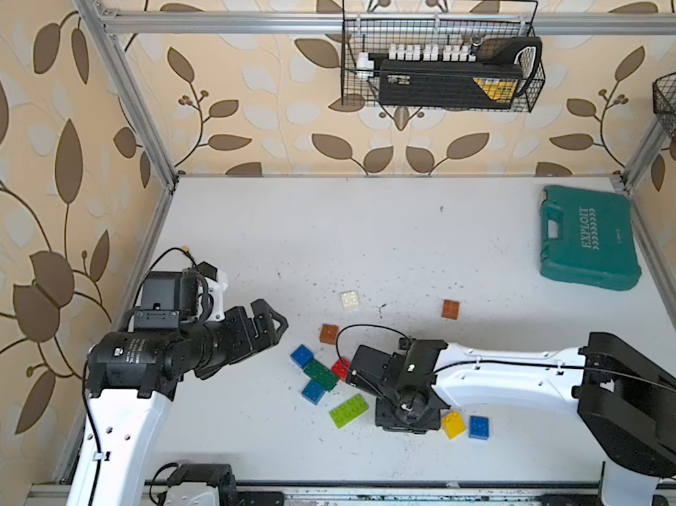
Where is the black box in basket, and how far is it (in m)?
(501, 70), 0.841 m
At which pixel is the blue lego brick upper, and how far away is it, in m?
(301, 355), 0.915 m
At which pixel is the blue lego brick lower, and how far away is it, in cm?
(479, 427), 83.2 cm
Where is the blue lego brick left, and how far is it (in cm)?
(313, 391), 86.7 cm
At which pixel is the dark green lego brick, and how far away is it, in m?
(322, 375), 0.897 m
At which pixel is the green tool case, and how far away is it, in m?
(588, 235), 1.040 m
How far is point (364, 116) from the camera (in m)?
1.116
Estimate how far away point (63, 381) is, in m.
0.864
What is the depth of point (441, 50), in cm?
83.4
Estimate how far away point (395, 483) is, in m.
0.802
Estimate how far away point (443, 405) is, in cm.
60.3
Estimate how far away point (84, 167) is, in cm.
92.6
